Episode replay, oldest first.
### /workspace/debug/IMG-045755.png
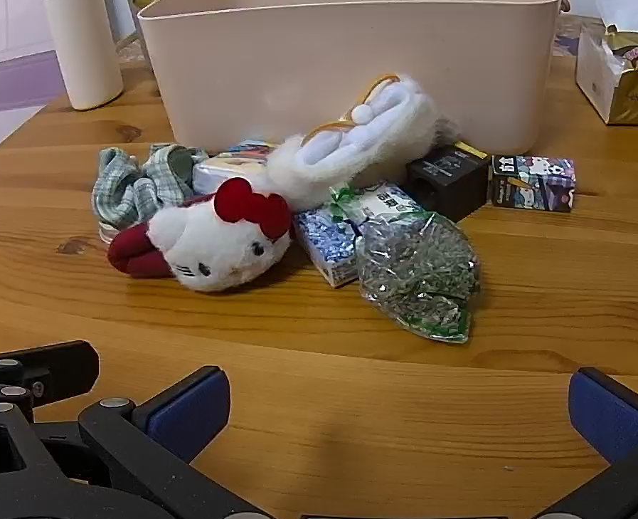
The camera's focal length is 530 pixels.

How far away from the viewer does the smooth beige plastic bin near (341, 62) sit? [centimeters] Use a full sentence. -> From the viewpoint of this photo, the smooth beige plastic bin near (341, 62) is 30.5 centimeters away.
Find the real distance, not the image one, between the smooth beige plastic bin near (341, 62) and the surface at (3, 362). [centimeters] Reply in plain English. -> Straight-line distance, the smooth beige plastic bin near (341, 62) to the surface at (3, 362): 25.0 centimeters.
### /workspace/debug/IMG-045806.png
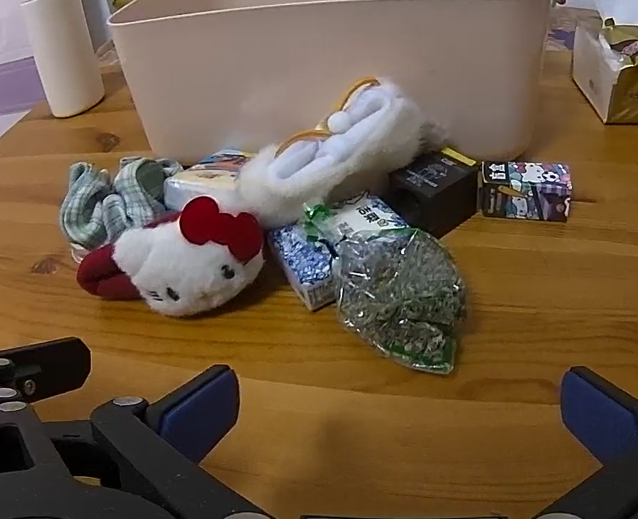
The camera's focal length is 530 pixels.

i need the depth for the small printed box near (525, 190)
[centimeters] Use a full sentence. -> Looking through the camera, the small printed box near (525, 190) is about 27.4 centimeters away.
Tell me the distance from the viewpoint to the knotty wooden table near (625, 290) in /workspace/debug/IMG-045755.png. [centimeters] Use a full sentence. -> The picture puts the knotty wooden table near (625, 290) in /workspace/debug/IMG-045755.png at a depth of 24.4 centimeters.
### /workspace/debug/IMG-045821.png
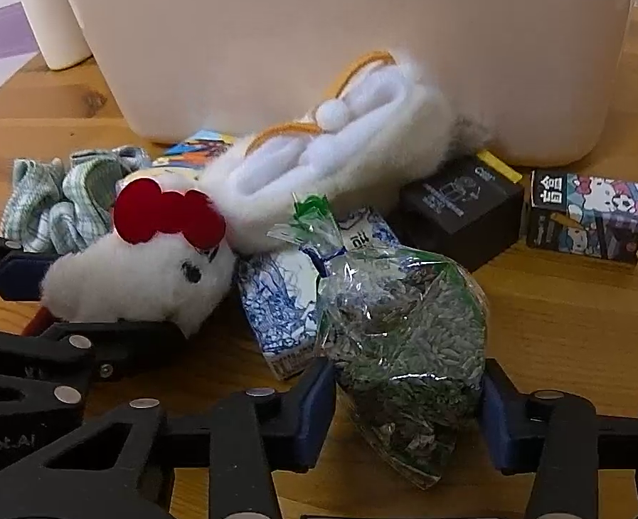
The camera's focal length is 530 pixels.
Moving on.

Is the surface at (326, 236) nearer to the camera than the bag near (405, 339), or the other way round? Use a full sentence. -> Between the surface at (326, 236) and the bag near (405, 339), the nearer to the camera turns out to be the bag near (405, 339).
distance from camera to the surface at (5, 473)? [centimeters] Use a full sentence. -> Seen from the camera, the surface at (5, 473) lies at a depth of 6.4 centimeters.
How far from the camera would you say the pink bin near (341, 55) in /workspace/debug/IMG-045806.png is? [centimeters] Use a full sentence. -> The pink bin near (341, 55) in /workspace/debug/IMG-045806.png has a depth from the camera of 27.8 centimeters.
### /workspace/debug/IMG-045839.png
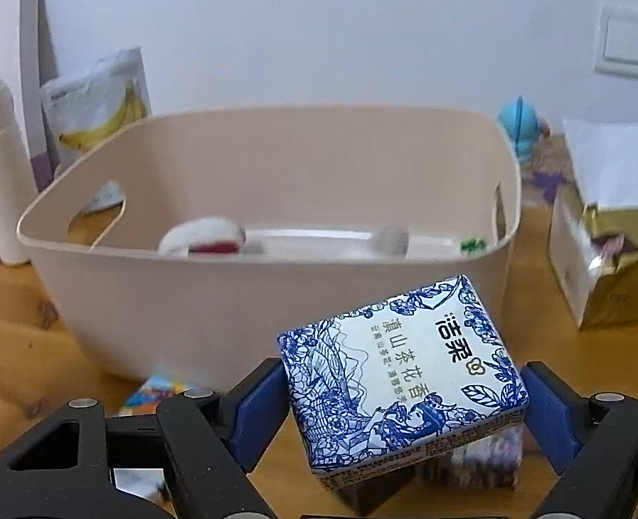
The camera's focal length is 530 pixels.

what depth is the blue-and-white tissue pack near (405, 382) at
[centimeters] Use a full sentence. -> The distance between the camera and the blue-and-white tissue pack near (405, 382) comes out to 12.3 centimeters.
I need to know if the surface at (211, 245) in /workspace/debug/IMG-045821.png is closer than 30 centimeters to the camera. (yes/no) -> Yes
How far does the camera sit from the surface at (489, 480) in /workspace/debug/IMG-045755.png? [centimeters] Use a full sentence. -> Looking through the camera, the surface at (489, 480) in /workspace/debug/IMG-045755.png is about 18.4 centimeters away.
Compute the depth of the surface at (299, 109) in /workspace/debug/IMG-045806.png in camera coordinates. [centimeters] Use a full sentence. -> The surface at (299, 109) in /workspace/debug/IMG-045806.png lies at roughly 31.1 centimeters from the camera.
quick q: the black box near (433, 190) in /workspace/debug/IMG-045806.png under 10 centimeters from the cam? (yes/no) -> No
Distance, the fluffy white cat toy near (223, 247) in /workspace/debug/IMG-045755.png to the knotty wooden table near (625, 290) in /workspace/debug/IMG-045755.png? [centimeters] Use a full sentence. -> Between the fluffy white cat toy near (223, 247) in /workspace/debug/IMG-045755.png and the knotty wooden table near (625, 290) in /workspace/debug/IMG-045755.png, the distance is 20.8 centimeters.
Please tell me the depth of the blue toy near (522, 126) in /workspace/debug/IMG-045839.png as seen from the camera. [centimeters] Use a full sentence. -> The blue toy near (522, 126) in /workspace/debug/IMG-045839.png appears at a camera distance of 52.0 centimeters.
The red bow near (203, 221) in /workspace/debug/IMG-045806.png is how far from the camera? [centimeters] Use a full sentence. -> The distance from the camera to the red bow near (203, 221) in /workspace/debug/IMG-045806.png is 23.6 centimeters.
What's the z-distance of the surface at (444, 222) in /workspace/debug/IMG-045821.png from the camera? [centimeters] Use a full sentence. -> Seen from the camera, the surface at (444, 222) in /workspace/debug/IMG-045821.png lies at a depth of 18.7 centimeters.
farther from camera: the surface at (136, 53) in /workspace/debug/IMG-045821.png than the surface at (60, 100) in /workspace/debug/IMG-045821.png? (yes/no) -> No
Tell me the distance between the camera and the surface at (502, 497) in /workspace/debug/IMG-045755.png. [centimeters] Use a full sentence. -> In camera coordinates, the surface at (502, 497) in /workspace/debug/IMG-045755.png has a depth of 17.7 centimeters.
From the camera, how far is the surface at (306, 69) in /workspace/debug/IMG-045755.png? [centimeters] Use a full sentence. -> The picture puts the surface at (306, 69) in /workspace/debug/IMG-045755.png at a depth of 31.4 centimeters.
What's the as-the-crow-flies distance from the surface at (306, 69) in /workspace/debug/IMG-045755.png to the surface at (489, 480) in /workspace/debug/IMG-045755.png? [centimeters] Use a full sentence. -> A straight line from the surface at (306, 69) in /workspace/debug/IMG-045755.png to the surface at (489, 480) in /workspace/debug/IMG-045755.png would be 25.1 centimeters long.
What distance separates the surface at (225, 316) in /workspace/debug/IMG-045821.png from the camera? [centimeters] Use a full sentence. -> The surface at (225, 316) in /workspace/debug/IMG-045821.png has a depth from the camera of 21.8 centimeters.
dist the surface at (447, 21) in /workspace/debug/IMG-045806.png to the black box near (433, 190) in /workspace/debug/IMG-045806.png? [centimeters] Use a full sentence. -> The segment joining the surface at (447, 21) in /workspace/debug/IMG-045806.png and the black box near (433, 190) in /workspace/debug/IMG-045806.png has a length of 9.1 centimeters.
